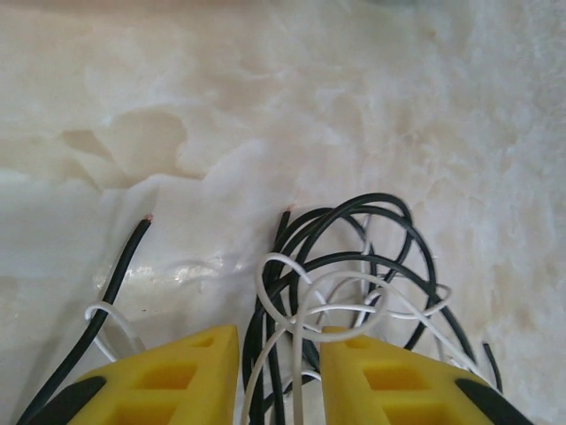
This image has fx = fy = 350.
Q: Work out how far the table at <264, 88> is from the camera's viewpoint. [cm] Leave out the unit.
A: 15.1
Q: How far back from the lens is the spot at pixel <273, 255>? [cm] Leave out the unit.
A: 12.8
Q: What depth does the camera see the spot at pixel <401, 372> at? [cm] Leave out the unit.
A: 7.1
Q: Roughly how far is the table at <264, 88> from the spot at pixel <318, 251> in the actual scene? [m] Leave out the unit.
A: 0.075
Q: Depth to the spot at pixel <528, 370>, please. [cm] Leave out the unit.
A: 24.0
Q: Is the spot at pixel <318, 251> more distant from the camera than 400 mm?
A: Nope.
